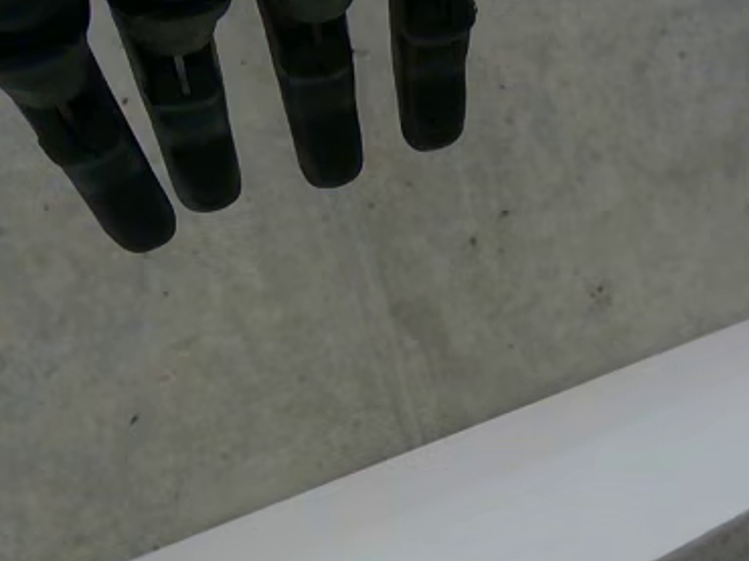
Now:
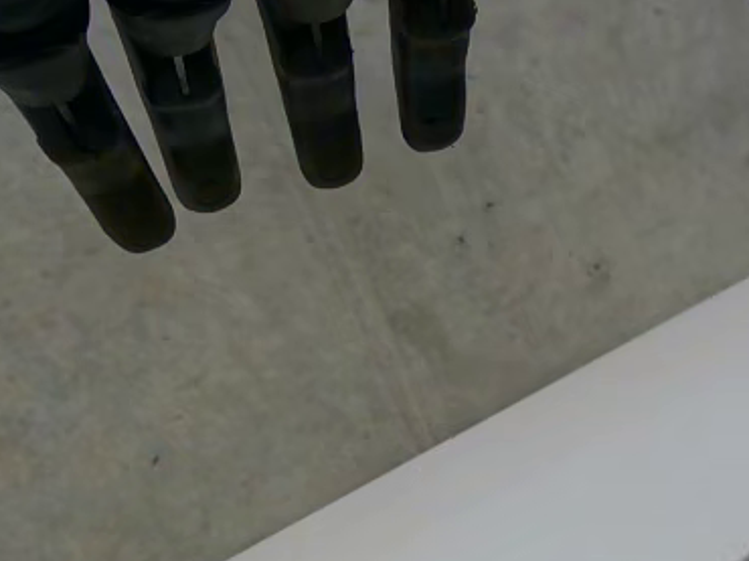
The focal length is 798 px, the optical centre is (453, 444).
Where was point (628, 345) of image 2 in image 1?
[623, 370]
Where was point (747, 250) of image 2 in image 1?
[743, 295]
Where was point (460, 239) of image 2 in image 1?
[472, 241]
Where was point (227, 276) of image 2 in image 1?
[236, 240]
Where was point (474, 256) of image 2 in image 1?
[484, 259]
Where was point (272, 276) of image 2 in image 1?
[281, 247]
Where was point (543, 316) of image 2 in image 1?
[544, 330]
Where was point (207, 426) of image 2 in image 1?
[193, 391]
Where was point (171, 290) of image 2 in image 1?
[176, 245]
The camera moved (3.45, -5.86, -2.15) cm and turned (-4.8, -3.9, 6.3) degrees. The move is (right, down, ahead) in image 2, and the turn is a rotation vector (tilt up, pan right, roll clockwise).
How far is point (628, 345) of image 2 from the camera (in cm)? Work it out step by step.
Same point in image 1: (623, 370)
Lens distortion: small
With the camera's turn undone = (623, 370) rotated by (4.8, 3.9, -6.3) degrees = (670, 278)
Parallax in y = 278 − 345 = -67 px
Pixels from centre = 278 − 444 = -166 px
Depth = (focal length × move down − pixels from centre × move ahead) ÷ parallax = (798 × (-5.86) − (-166) × (-2.15)) ÷ (-67) = (-4676.28 − 356.9) ÷ (-67) = -5033.18 ÷ (-67) = 75.1 cm
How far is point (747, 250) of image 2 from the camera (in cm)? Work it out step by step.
Same point in image 1: (743, 295)
Lens distortion: small
With the camera's turn undone = (743, 295) rotated by (4.8, 3.9, -6.3) degrees = (790, 184)
Parallax in y = 184 − 250 = -66 px
Pixels from centre = 184 − 444 = -260 px
Depth = (focal length × move down − pixels from centre × move ahead) ÷ parallax = (798 × (-5.86) − (-260) × (-2.15)) ÷ (-66) = (-4676.28 − 559) ÷ (-66) = -5235.28 ÷ (-66) = 79.3 cm
